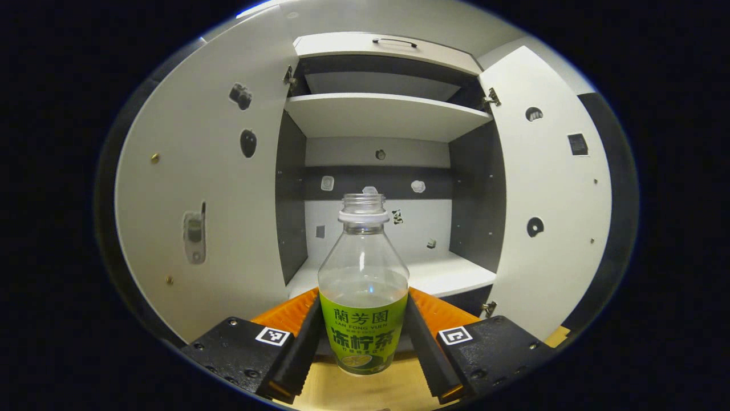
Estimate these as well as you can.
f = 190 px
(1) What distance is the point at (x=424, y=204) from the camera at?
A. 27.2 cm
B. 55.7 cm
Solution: B. 55.7 cm
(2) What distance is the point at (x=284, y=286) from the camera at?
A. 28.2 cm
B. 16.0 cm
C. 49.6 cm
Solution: A. 28.2 cm
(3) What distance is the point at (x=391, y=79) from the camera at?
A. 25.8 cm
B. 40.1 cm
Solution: B. 40.1 cm
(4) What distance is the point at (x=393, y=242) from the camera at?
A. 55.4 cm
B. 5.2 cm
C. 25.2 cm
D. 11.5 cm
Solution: A. 55.4 cm
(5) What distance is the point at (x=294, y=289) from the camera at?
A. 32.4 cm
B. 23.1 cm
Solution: A. 32.4 cm
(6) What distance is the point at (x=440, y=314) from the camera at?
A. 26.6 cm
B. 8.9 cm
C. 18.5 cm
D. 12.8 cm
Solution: B. 8.9 cm
